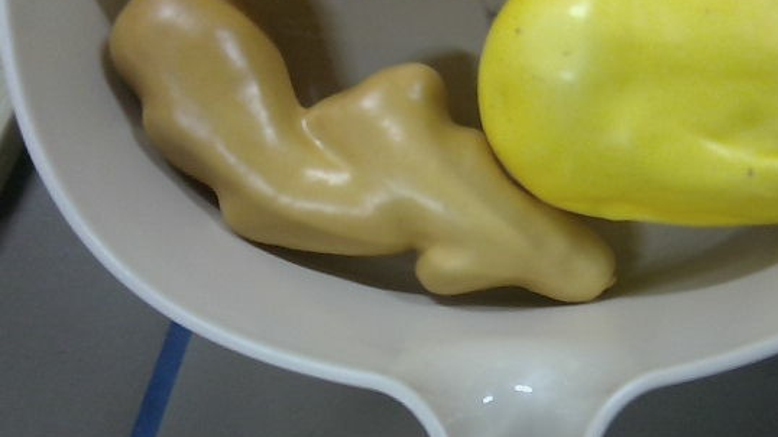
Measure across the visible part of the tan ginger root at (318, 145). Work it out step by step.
Actual size ~ 13.4 cm
Endpoints: (114, 62), (614, 266)
Size in the image = sqrt((614 - 114)**2 + (266 - 62)**2) = 540 px
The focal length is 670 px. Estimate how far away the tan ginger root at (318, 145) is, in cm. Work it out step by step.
Depth = focal length * actual size / size in the image = 670 * 13.4 / 540 = 16.6 cm
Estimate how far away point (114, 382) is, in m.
0.284
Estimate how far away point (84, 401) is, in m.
0.281
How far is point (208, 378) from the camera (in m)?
0.291
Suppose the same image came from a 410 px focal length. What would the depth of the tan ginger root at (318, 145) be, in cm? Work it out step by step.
Depth = focal length * actual size / size in the image = 410 * 13.4 / 540 = 10.2 cm
